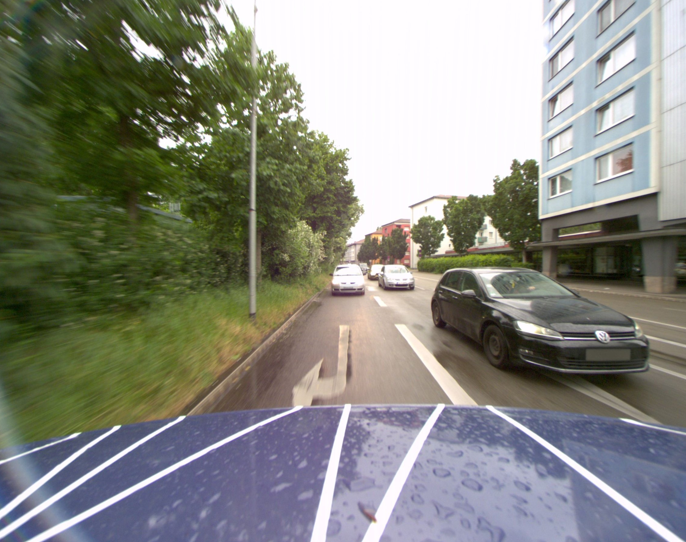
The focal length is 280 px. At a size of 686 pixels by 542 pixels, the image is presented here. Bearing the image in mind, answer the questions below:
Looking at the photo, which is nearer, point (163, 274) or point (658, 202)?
point (163, 274)

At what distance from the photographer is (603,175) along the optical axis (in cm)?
1521

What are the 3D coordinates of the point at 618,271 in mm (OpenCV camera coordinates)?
(19120, 63, 18757)

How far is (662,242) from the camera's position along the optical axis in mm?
12245

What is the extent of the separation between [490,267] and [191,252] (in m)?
26.4

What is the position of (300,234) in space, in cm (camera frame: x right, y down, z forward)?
(-219, -189, 1452)

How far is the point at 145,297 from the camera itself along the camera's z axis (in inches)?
198

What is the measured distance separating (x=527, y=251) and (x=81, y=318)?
27.9m

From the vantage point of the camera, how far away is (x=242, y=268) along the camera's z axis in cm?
1088

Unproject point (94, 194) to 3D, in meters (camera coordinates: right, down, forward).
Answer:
(-3.94, -1.21, 4.45)

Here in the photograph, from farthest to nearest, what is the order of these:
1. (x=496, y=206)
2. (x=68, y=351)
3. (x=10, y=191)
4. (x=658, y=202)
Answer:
1. (x=496, y=206)
2. (x=658, y=202)
3. (x=68, y=351)
4. (x=10, y=191)

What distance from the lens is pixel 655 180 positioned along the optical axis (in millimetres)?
12222

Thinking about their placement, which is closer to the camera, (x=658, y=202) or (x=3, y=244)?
(x=3, y=244)

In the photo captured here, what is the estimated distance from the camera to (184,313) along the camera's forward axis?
5.71 metres

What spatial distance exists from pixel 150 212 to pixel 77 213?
1.58 m

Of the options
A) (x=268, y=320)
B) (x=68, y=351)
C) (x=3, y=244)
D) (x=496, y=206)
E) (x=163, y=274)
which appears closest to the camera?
(x=3, y=244)

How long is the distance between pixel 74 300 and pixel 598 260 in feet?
90.2

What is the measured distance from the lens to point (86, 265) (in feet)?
12.5

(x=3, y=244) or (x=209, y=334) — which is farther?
(x=209, y=334)

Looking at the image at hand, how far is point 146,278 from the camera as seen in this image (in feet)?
16.0

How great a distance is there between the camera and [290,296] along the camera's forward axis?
10048 mm

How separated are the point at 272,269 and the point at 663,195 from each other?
705 inches

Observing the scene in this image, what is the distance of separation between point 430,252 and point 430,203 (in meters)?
13.9
